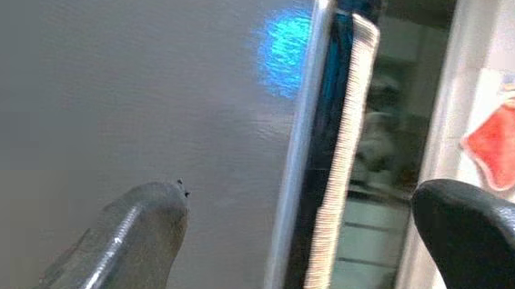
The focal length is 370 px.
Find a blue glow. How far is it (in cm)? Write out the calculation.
Location: (285, 33)
Edges: (275, 95), (288, 9)
Apparent size = √((288 − 275)² + (95 − 9)²) = 87 px
Physical size ≈ 5.6 cm
Depth = focal length × physical size / apparent size = 370 × 5.6 / 87 = 23.8 cm
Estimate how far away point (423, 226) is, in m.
0.094
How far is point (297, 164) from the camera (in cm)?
25.4
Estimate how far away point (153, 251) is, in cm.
7.7
